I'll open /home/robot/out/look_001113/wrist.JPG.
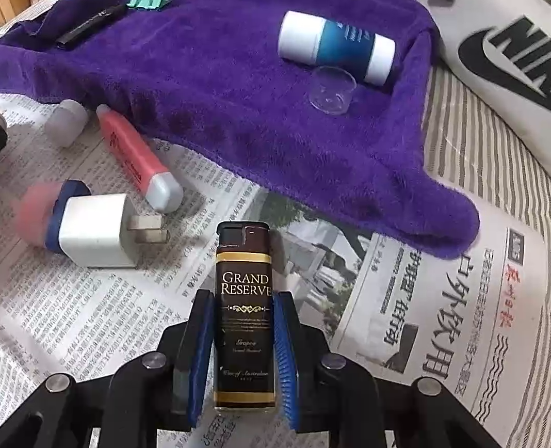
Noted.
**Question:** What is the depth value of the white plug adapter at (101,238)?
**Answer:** 109 millimeters.

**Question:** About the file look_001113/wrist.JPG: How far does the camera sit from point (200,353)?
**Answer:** 80 millimeters.

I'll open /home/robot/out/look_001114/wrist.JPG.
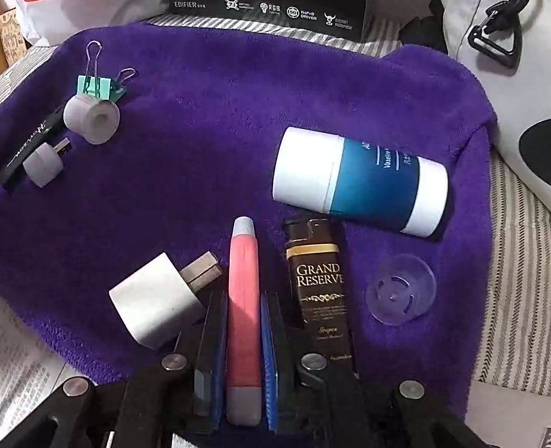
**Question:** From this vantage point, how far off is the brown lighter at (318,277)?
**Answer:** 128 millimeters.

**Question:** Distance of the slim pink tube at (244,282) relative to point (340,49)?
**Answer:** 152 millimeters.

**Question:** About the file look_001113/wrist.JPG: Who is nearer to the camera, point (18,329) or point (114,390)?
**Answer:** Point (114,390).

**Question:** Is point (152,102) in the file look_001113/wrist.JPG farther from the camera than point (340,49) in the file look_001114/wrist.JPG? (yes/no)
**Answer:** No.

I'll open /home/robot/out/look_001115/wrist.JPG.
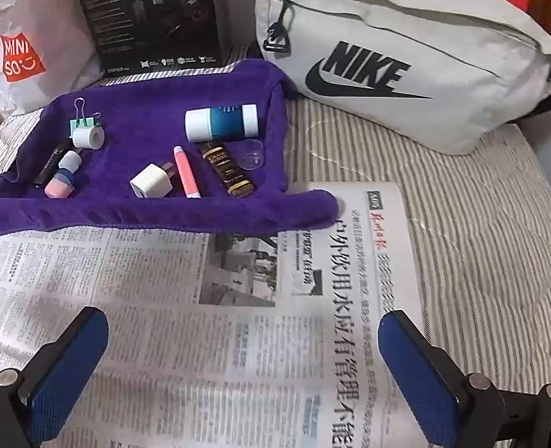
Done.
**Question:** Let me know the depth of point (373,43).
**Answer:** 283 millimeters.

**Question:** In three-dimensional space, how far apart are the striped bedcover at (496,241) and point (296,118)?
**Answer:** 265 millimeters.

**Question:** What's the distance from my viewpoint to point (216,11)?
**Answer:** 371 millimeters.

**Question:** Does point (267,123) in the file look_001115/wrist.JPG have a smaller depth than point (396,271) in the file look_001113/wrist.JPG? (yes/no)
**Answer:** No.

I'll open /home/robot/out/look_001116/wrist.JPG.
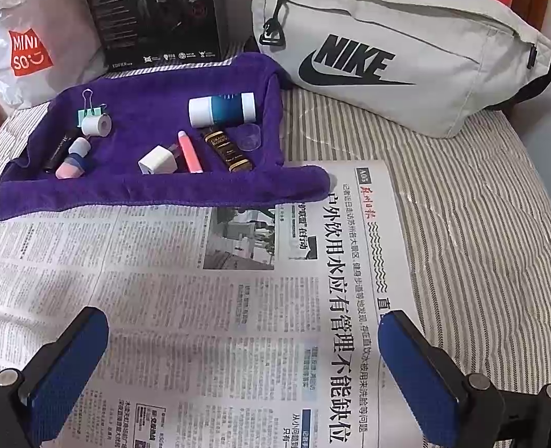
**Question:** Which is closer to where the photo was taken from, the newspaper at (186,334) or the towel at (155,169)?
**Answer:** The newspaper.

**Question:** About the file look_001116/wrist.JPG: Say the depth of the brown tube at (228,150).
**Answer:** 322 millimeters.

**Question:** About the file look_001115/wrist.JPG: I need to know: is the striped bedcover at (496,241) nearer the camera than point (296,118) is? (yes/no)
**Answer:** Yes.

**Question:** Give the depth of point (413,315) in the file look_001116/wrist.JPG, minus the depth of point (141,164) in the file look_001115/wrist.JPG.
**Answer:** -87 millimeters.

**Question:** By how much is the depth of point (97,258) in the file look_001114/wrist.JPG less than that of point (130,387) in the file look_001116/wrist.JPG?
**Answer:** 55 millimeters.

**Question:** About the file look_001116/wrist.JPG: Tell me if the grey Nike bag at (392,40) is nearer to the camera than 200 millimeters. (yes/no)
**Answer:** No.

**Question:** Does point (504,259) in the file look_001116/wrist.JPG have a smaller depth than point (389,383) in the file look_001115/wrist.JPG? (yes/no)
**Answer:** No.

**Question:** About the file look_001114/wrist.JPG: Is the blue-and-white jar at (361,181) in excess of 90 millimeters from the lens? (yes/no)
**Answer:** Yes.

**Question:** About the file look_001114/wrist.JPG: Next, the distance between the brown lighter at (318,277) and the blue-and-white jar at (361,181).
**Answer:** 43 millimeters.

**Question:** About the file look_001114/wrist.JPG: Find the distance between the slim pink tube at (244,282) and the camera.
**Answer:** 119 millimeters.

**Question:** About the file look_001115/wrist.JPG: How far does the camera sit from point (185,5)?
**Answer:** 355 millimeters.

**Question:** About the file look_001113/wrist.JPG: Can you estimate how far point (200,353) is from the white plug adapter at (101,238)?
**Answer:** 63 millimeters.

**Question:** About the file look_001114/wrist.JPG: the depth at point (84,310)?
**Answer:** 129 millimeters.

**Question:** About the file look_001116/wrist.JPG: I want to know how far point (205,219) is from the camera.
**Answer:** 291 millimeters.

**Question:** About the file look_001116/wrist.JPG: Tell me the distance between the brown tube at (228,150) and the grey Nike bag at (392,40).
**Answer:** 225 millimeters.

